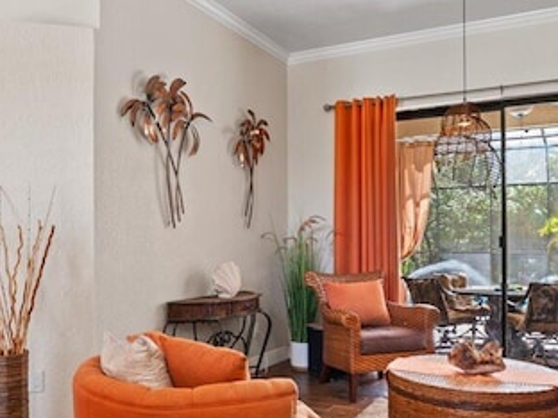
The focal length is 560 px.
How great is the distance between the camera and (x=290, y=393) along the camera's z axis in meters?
2.16

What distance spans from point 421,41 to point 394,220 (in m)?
1.67

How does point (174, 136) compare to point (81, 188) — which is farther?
point (174, 136)

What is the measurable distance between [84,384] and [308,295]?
3.23 metres

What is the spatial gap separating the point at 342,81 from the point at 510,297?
258cm

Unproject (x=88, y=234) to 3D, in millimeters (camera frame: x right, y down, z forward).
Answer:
(-1170, 161, 3356)

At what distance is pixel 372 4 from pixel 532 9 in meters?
1.35

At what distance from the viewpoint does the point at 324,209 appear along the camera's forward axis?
5.66 meters

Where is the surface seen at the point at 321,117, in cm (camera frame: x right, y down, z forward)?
(41, -92, 574)

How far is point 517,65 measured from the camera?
5012 mm

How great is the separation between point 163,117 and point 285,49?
2156 millimetres

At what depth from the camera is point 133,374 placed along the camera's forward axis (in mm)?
2194

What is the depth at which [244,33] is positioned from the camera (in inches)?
199

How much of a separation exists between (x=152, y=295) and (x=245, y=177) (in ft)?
5.28

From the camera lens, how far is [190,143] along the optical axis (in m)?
4.28

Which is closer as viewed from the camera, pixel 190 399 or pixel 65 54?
pixel 190 399

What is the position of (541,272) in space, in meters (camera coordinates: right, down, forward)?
(2.31, 0.57, 5.10)

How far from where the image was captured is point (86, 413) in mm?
2182

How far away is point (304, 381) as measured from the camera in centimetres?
476

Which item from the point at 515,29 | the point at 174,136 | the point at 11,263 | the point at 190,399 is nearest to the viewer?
the point at 190,399

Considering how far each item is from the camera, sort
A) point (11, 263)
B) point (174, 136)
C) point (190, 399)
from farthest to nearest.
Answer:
point (174, 136), point (11, 263), point (190, 399)

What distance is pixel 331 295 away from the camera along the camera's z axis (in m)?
4.66

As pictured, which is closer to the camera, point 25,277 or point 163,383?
point 163,383
